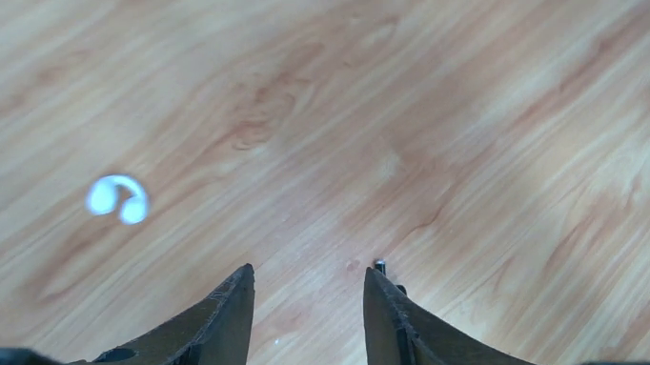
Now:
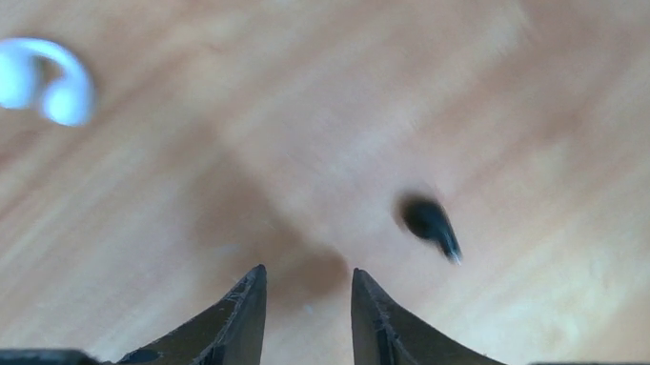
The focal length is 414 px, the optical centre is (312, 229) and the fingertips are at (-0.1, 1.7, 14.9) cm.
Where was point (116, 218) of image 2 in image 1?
[153, 281]
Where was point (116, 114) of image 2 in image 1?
[159, 217]
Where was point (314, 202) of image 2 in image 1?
[280, 269]
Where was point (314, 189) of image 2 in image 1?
[279, 260]
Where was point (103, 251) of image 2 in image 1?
[143, 303]
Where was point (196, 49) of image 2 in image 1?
[209, 179]
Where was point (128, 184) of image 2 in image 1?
[162, 259]
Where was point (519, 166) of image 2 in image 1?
[407, 245]
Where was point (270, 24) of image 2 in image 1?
[252, 165]
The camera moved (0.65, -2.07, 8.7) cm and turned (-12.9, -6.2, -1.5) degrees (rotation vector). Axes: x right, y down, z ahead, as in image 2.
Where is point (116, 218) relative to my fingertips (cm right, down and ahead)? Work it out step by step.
Same point in image 1: (153, 281)
Lens distortion: small
With the camera's turn undone = (153, 281) rotated by (12.9, 6.2, 1.5) degrees = (203, 184)
Disparity in x = 203 - 116 = 87 px
Pixels from centre = 203 - 312 = -109 px
Depth = (focal length · move right - pixels from centre · move ahead) / disparity = (414 · 0.65 - (-109) · 8.7) / 87 = (269.1 - (-948.3)) / 87 = 1217.4 / 87 = 14.0 cm
Right of the camera = (x - centre x) · depth / focal length = (116 - 312) · 14.0 / 414 = -6.6 cm
Down from the camera = (y - centre y) · depth / focal length = (218 - 229) · 14.0 / 414 = -0.4 cm
From the fingertips = (right, down, depth) - fingertips = (-6.6, -0.4, 14.0) - (-0.1, 1.7, 14.9) = (-6.5, -2.1, -0.9) cm
If I closed now, would that point be between the fingertips? no
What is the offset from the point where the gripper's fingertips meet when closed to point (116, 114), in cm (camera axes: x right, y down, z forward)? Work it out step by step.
Same point in image 1: (159, 217)
Lens distortion: small
With the camera's turn undone = (159, 217) rotated by (12.9, 6.2, 1.5) degrees = (206, 120)
Disparity in x = 206 - 116 = 90 px
Pixels from centre = 206 - 312 = -106 px
Depth = (focal length · move right - pixels from centre · move ahead) / disparity = (414 · 0.65 - (-106) · 8.7) / 90 = (269.1 - (-922.2)) / 90 = 1191.3 / 90 = 13.2 cm
Right of the camera = (x - centre x) · depth / focal length = (116 - 312) · 13.2 / 414 = -6.2 cm
Down from the camera = (y - centre y) · depth / focal length = (114 - 229) · 13.2 / 414 = -3.7 cm
From the fingertips = (right, down, depth) - fingertips = (-6.2, -3.7, 13.2) - (-0.1, 1.7, 14.9) = (-6.1, -5.4, -1.7) cm
If I closed now, would that point be between the fingertips? no
